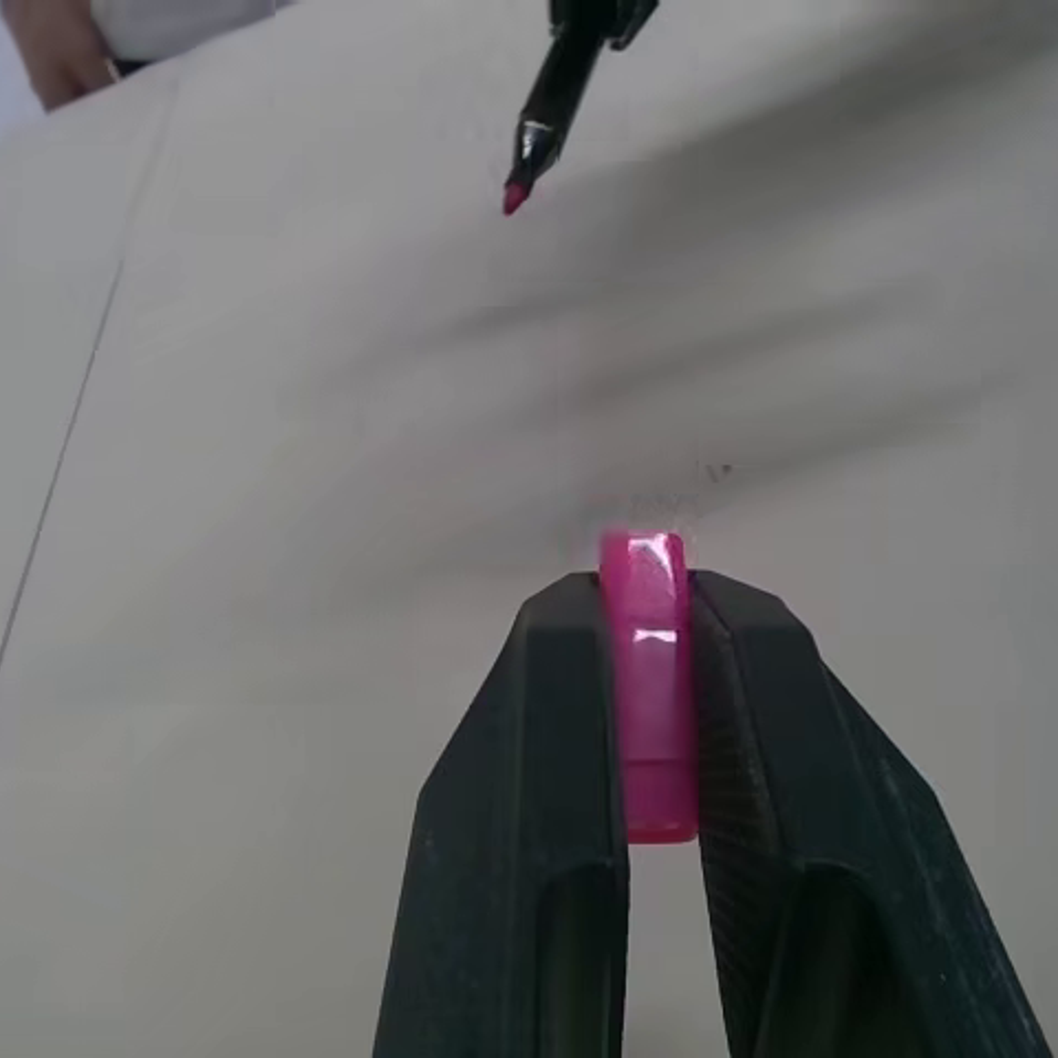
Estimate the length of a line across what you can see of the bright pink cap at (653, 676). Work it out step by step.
Actual size: about 3.1 cm
Edges: (639, 533), (671, 842)
Apparent size = sqrt((671 - 639)^2 + (842 - 533)^2) = 311 px
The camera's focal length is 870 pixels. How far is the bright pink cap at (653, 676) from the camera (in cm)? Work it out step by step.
Distance from the camera = focal length * actual size / apparent size = 870 * 3.1 / 311 = 8.7 cm
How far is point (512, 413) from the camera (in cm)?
24.5
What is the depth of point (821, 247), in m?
0.248
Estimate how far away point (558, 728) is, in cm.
6.8
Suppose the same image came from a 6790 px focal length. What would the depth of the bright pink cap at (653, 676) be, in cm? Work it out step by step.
Distance from the camera = focal length * actual size / apparent size = 6790 * 3.1 / 311 = 67.7 cm
